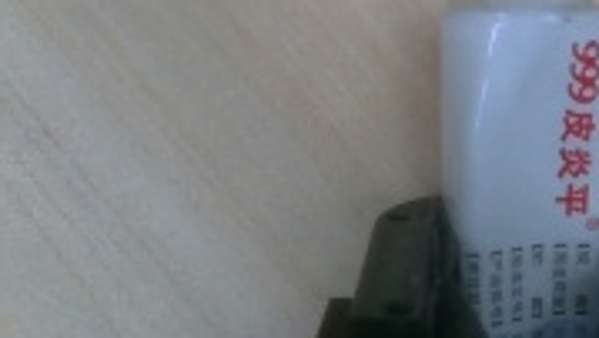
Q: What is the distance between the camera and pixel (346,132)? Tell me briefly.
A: Around 11.1 centimetres.
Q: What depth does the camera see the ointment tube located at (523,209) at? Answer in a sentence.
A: I'd estimate 7.5 centimetres.
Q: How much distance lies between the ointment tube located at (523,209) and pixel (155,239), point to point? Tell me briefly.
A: Looks like 6.4 centimetres.
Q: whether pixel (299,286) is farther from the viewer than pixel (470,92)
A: yes
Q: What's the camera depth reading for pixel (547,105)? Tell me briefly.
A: Roughly 7.3 centimetres from the viewpoint.
